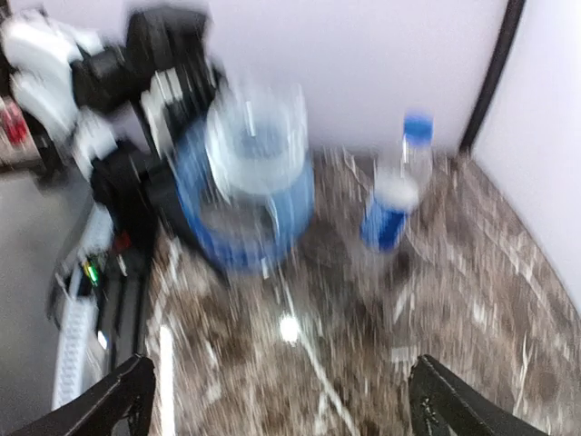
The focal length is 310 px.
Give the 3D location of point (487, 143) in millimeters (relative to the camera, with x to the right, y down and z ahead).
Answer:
(510, -185, 643)

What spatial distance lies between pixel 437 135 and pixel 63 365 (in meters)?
0.870

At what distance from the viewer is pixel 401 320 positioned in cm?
37.7

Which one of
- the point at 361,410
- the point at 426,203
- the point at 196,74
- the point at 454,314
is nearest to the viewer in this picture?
the point at 196,74

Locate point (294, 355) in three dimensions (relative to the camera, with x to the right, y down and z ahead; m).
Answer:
(0.015, 0.161, 0.343)

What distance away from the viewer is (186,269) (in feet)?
1.369

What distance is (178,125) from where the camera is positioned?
0.145 m

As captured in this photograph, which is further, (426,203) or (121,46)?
(426,203)

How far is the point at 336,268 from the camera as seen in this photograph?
430 mm

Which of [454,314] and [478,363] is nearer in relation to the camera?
[478,363]

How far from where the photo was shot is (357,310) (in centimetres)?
38.7

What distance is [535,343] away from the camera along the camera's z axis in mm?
338

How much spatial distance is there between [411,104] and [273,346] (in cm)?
57.5

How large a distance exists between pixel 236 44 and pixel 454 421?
0.570m

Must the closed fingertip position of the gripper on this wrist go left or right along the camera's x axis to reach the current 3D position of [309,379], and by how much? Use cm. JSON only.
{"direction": "right", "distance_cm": 3.1}

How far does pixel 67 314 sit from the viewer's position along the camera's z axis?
347 mm

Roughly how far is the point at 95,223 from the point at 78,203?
7.8cm

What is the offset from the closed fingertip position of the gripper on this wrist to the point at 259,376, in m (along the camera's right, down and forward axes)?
(-0.026, 0.128, 0.230)

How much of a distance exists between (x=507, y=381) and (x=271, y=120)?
45.2 cm

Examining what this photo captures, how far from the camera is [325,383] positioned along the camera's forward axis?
0.320 m

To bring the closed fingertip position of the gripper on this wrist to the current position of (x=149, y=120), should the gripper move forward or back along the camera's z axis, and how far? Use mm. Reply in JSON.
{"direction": "forward", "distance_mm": 134}

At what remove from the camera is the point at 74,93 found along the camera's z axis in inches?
9.87

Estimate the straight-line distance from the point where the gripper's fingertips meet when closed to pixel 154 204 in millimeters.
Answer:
145

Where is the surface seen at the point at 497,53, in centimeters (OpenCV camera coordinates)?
(49.0, -37.7, 52.2)

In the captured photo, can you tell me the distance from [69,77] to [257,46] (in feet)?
1.132

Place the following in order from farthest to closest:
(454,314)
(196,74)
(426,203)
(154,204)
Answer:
1. (426,203)
2. (454,314)
3. (154,204)
4. (196,74)
